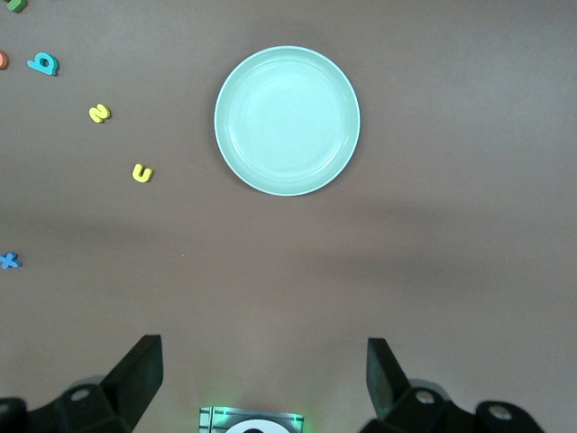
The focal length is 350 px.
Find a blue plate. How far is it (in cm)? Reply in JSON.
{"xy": [287, 115], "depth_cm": 49.1}
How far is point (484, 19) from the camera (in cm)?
46.4
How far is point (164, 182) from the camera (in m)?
0.520
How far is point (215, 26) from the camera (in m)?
0.459
